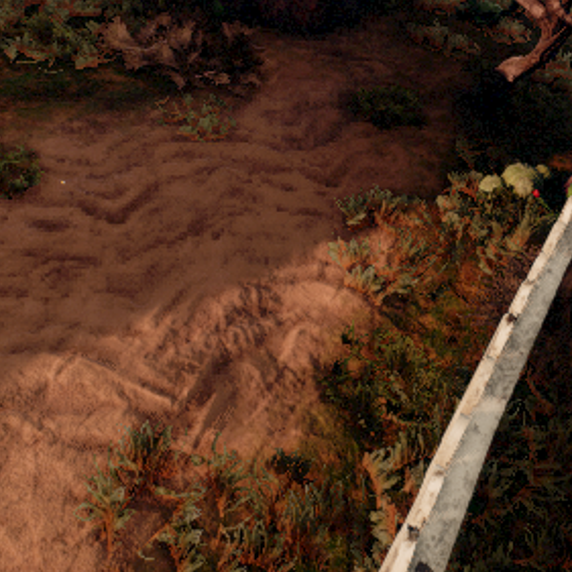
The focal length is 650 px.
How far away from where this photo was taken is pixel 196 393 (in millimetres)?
3447

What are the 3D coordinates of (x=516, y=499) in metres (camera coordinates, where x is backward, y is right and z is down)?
(-3.19, 1.10, 0.99)

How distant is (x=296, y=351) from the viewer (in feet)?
12.0

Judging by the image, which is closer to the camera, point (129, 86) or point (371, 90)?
point (129, 86)

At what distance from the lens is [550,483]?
10.4 ft

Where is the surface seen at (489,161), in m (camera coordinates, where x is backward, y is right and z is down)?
(-4.95, 1.62, -0.98)

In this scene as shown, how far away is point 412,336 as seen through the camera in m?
3.80

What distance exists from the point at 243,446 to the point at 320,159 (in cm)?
224

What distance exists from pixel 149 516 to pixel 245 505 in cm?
37

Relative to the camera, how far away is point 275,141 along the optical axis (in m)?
4.88

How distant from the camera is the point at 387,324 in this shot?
383 centimetres

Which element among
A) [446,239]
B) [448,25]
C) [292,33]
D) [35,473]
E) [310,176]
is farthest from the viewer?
[448,25]

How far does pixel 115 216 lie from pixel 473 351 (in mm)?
2255

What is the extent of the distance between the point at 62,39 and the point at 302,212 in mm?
2541

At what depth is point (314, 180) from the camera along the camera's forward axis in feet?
15.2

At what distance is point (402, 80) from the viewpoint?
576cm

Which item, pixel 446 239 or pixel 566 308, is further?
pixel 446 239

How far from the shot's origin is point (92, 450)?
3.24m

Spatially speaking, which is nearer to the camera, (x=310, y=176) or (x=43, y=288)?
(x=43, y=288)

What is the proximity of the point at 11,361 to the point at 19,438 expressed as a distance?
40cm

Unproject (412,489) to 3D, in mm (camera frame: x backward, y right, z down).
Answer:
(-3192, 607, 901)

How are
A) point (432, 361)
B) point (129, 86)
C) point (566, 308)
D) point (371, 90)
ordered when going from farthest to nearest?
1. point (371, 90)
2. point (129, 86)
3. point (432, 361)
4. point (566, 308)

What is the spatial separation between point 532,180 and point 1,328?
3386 millimetres
